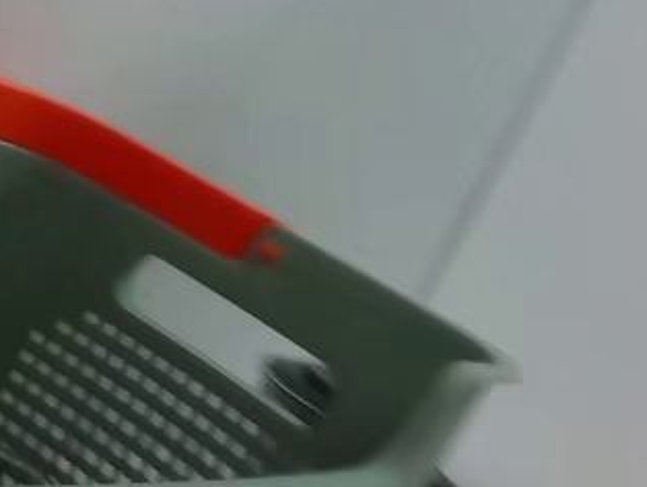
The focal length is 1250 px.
What's the distance to the spot at pixel (62,108) from the camera position? 52.7 centimeters
How much farther from the camera is the spot at pixel (320,87) than the spot at pixel (106,351)? 22.1 centimeters
Which one is less deep in the scene, the spot at pixel (633,56) or the spot at pixel (289,170)? the spot at pixel (289,170)
I need to know which of the spot at pixel (497,281) and the spot at pixel (200,234) is farther from the camera. the spot at pixel (497,281)
The spot at pixel (106,351) and the spot at pixel (320,87): distance? 27.4 centimeters
